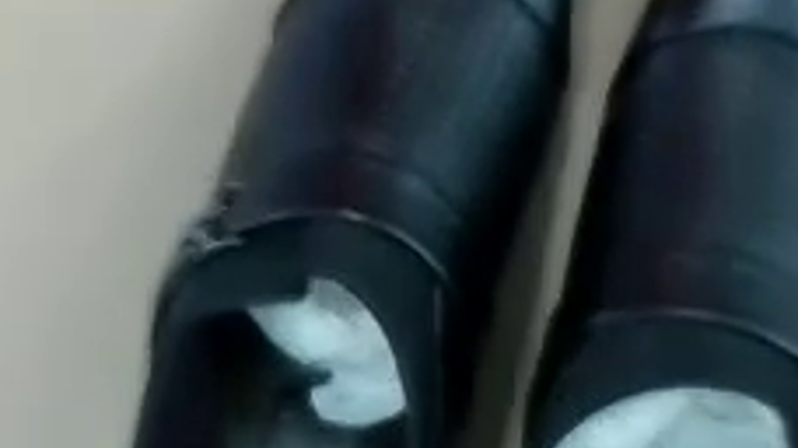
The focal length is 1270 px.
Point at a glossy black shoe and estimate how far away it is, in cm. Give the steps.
Location: (397, 40)
Edges: (200, 220), (488, 307)
Apparent size = √((488 - 200)² + (307 - 220)²) = 301 px
Physical size ≈ 7.1 cm
Depth = focal length · physical size / apparent size = 1270 · 7.1 / 301 = 30.0 cm
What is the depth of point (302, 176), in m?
0.287
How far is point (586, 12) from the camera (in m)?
0.371
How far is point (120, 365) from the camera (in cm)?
37.2
